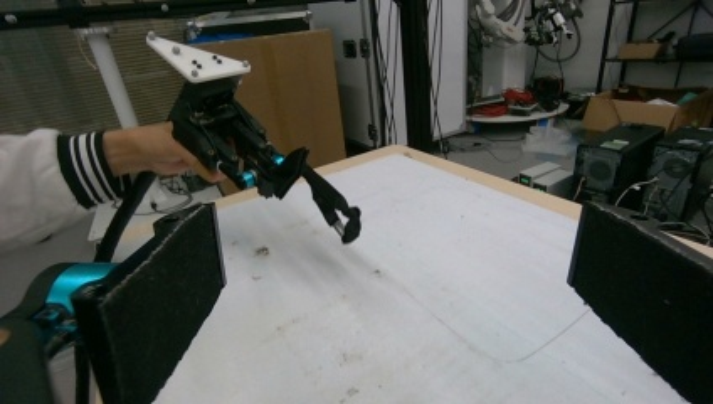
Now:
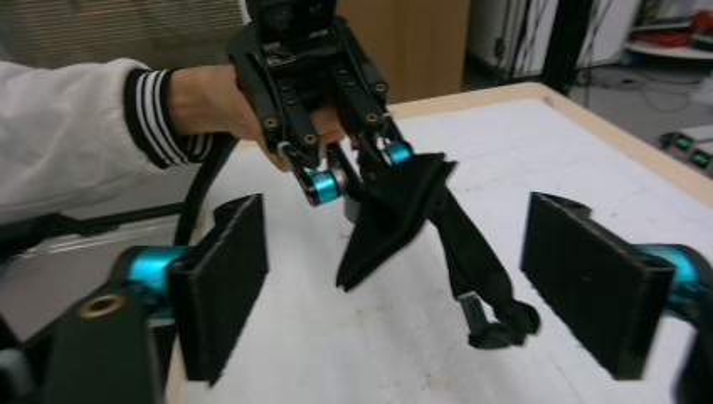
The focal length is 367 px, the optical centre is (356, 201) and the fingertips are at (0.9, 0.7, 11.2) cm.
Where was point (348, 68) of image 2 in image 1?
[243, 122]
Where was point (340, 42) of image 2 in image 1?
[236, 110]
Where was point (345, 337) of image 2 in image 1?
[271, 348]
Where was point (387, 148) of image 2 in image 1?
[273, 158]
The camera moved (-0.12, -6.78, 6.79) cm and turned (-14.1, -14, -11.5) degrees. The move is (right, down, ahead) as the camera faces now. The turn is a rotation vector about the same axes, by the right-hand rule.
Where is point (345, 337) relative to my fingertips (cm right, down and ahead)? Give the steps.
Match in image 1: (271, 348)
Lens distortion: small
Corrected for the turn = (271, 348) rotated by (14.1, 14, 11.5) degrees = (348, 239)
Disparity in y = 239 - 337 = -98 px
Pixels from centre = 239 - 201 = 38 px
Depth = (focal length × move down - pixels from centre × move ahead) / disparity = (367 × (-6.78) - 38 × 6.79) / (-98) = (-2488.26 - 258.02) / (-98) = -2746.28 / (-98) = 28.0 cm
Right of the camera = (x - centre x) × depth / focal length = (345 - 356) × 28.0 / 367 = -0.8 cm
Down from the camera = (y - centre y) × depth / focal length = (337 - 201) × 28.0 / 367 = 10.4 cm
From the fingertips = (right, down, depth) - fingertips = (-0.8, 10.4, 28.0) - (0.9, 0.7, 11.2) = (-1.7, 9.7, 16.8) cm
Would the fingertips close on that exact spot? no
